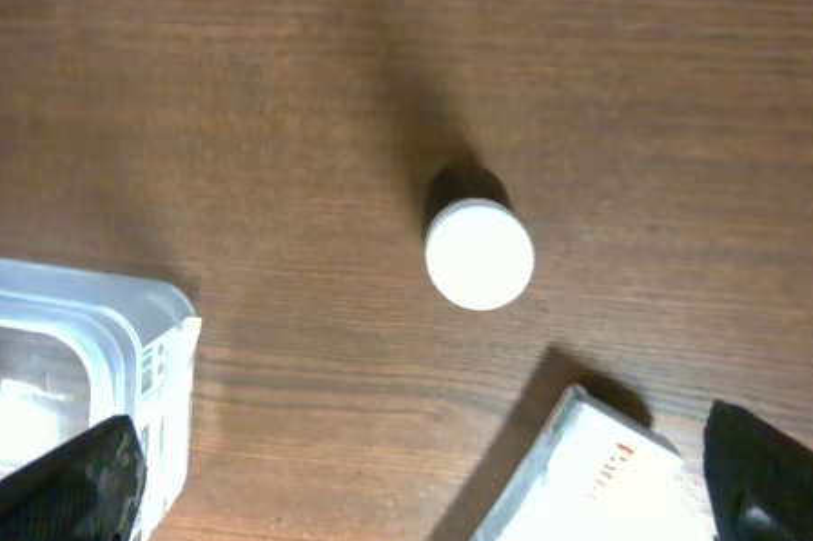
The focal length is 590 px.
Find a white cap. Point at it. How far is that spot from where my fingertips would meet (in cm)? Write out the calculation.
Where the fingertips would meet: at (398, 448), depth ≈ 9.5 cm
White cap: at (479, 245), depth ≈ 16.9 cm
Forward = object depth − fingertip depth = 16.9 − 9.5 = 7.4 cm
Right of the fingertips ≈ 2.3 cm
Down from the fingertips ≈ -3.1 cm
Total distance = √(forward² + right² + down²) = √(7.4² + 2.3² + (-3.1)²) = 8.3 cm
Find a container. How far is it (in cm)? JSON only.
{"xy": [31, 349], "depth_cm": 29.8}
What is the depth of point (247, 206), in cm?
28.8
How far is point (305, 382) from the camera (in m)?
0.29
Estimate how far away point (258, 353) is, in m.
0.29
